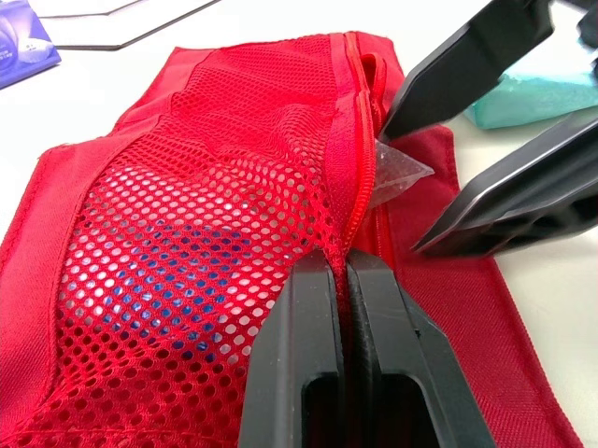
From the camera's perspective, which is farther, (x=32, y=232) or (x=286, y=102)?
(x=286, y=102)

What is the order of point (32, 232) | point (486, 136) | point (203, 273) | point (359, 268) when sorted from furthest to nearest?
point (486, 136), point (32, 232), point (203, 273), point (359, 268)

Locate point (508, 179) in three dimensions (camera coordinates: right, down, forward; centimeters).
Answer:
(5.1, -1.1, 9.0)

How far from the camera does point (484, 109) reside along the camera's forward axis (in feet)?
0.589

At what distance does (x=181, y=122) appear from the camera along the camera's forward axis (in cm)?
17.4

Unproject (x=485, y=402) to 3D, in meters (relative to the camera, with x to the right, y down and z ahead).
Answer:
(0.044, 0.043, 0.088)

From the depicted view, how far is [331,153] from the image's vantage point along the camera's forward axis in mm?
116

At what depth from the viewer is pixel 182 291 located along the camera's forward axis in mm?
97

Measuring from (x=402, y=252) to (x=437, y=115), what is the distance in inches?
2.86

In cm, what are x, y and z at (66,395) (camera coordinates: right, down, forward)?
(-5.3, 3.8, 8.2)

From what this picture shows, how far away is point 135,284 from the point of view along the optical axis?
0.331 feet

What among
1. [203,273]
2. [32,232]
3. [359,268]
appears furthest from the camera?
[32,232]

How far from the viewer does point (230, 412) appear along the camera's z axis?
0.259ft

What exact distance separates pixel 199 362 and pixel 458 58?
0.144 metres

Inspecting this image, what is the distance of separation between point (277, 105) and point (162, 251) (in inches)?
4.13

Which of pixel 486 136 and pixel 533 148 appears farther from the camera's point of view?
pixel 486 136

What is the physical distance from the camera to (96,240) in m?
0.115

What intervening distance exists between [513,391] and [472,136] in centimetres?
13.1

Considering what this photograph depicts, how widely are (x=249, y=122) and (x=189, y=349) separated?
0.114 metres

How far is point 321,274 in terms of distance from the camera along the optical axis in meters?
0.074

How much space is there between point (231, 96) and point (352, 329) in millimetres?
153

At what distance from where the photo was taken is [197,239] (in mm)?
109

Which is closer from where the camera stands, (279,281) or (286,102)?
(279,281)
